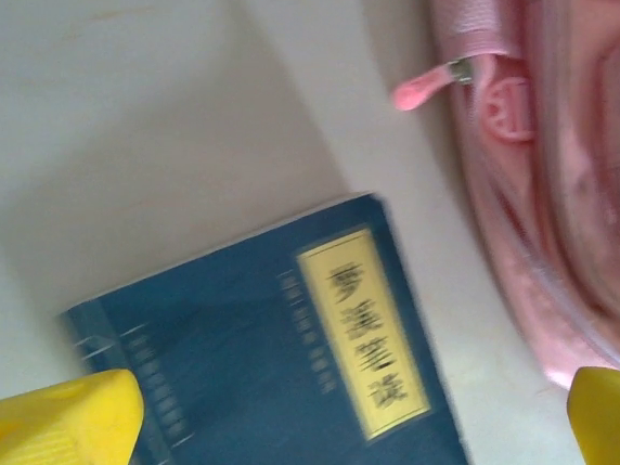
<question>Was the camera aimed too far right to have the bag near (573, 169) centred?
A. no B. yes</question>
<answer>A</answer>
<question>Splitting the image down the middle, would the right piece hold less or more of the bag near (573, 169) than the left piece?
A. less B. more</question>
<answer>B</answer>
